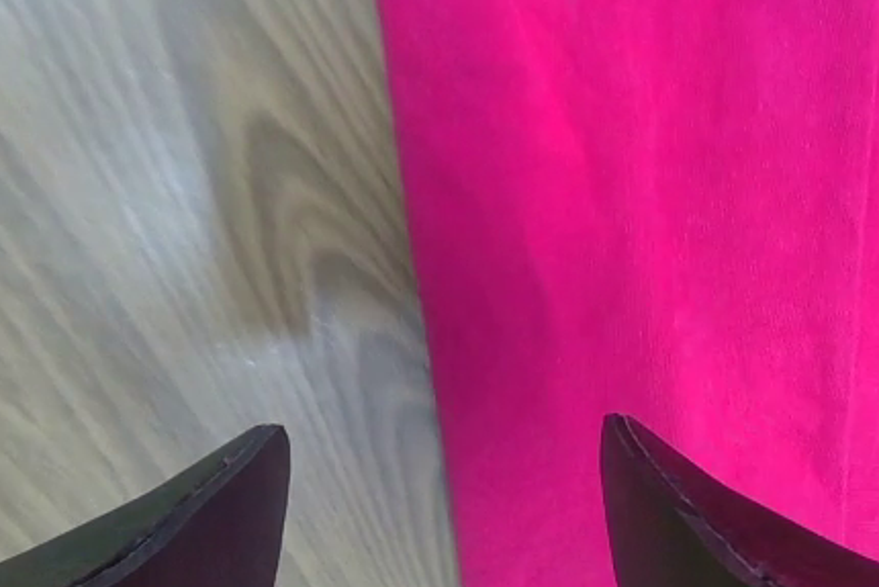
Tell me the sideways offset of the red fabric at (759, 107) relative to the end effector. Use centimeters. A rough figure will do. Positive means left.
-6
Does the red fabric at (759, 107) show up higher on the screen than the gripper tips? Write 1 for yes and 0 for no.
1
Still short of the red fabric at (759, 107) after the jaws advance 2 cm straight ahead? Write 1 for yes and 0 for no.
1
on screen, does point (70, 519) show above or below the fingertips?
below
